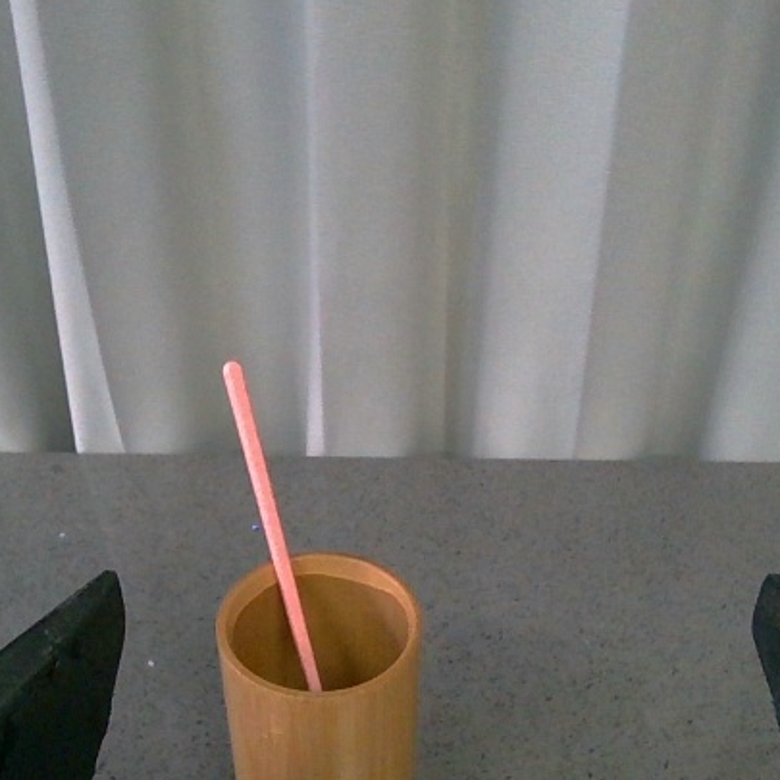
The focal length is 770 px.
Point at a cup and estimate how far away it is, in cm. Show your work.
Position in the image: (324, 757)
Edges: (228, 713), (415, 713)
Size in pixels = 415 - 228 = 187 px
Actual size ~ 7.4 cm
Distance = focal length * actual size / size in pixels = 770 * 7.4 / 187 = 30.5 cm
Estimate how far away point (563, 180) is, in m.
0.530
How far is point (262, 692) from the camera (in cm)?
27.8
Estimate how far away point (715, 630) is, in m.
0.475
